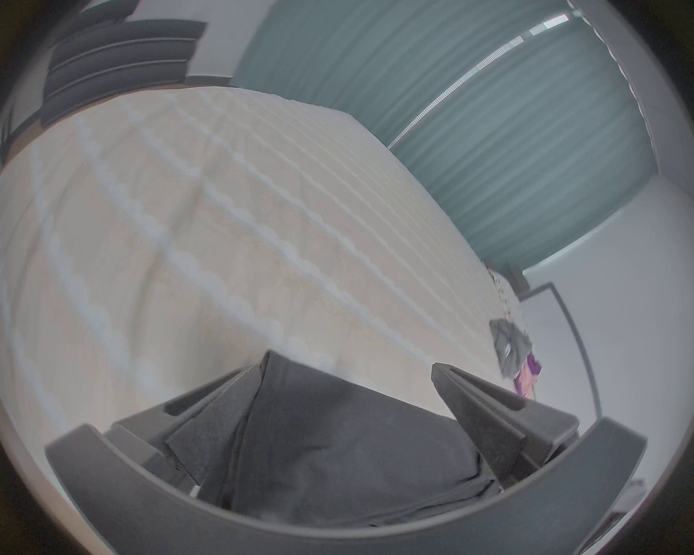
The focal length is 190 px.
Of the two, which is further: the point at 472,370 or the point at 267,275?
the point at 472,370

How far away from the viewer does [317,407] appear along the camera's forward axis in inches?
4.87

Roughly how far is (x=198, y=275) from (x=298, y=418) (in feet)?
0.43

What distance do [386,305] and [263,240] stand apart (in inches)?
6.94

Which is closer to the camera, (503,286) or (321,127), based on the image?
(321,127)

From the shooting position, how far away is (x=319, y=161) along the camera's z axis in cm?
34.1

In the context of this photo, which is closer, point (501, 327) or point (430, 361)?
point (430, 361)

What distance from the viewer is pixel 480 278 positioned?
0.86 meters

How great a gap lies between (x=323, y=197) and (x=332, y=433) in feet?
0.98

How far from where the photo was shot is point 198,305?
0.12 meters

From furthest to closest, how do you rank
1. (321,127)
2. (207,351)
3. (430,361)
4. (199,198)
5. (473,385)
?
1. (321,127)
2. (430,361)
3. (199,198)
4. (207,351)
5. (473,385)

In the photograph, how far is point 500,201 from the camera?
1.17 m

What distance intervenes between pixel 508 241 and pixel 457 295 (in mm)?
1520

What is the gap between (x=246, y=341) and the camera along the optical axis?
0.422 ft

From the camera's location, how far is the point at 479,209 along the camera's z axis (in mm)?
1278

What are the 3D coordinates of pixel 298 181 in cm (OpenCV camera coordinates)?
(-7.3, -14.7, 26.4)

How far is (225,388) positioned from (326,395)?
0.297 ft

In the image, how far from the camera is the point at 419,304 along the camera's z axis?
12.42 inches

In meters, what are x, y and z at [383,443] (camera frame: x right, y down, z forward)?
(0.034, 0.151, 0.135)

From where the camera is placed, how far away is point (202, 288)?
0.12m

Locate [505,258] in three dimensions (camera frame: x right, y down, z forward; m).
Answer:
(1.539, -0.193, 1.476)

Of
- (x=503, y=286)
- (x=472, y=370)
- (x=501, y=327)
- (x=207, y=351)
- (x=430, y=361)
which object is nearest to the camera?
(x=207, y=351)

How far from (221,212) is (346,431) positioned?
0.23m
